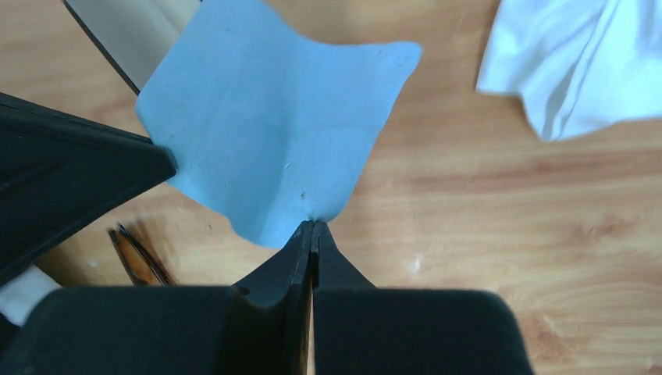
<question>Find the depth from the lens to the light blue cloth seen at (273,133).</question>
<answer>159 millimetres</answer>
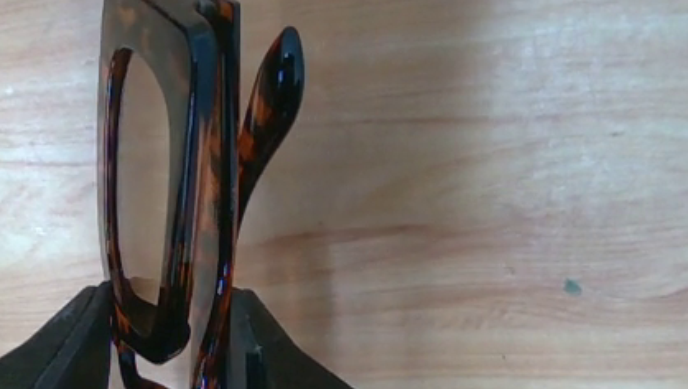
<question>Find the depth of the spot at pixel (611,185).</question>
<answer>156 millimetres</answer>
